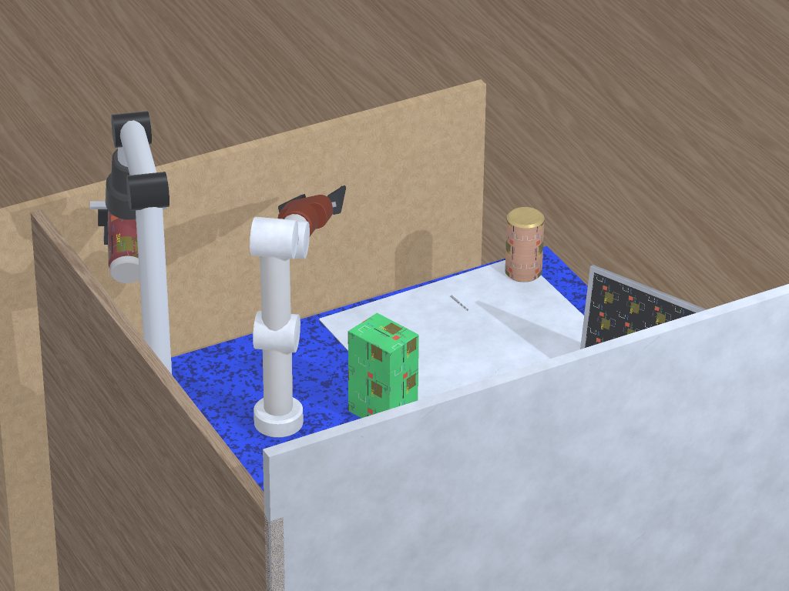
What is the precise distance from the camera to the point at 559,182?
22.577 feet

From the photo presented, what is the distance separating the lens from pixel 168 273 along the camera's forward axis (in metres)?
5.261

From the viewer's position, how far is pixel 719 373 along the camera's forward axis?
14.397 ft

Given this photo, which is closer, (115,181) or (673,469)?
(673,469)

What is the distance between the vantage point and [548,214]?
22.213 feet

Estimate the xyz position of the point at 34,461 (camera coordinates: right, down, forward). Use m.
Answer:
(-0.655, 0.302, 5.339)

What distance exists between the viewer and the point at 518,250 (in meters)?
5.175

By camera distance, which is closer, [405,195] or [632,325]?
[632,325]

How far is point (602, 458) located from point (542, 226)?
0.885 m

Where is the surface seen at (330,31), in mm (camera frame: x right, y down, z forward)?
(-161, -672, 7460)

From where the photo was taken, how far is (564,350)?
504.7cm

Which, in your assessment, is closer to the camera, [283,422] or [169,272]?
[283,422]

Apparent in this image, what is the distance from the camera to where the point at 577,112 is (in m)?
7.141

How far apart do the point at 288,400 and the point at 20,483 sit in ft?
2.456

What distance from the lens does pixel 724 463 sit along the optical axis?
4501 millimetres

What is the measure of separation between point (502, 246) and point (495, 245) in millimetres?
18

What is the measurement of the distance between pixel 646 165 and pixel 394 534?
285.4 centimetres
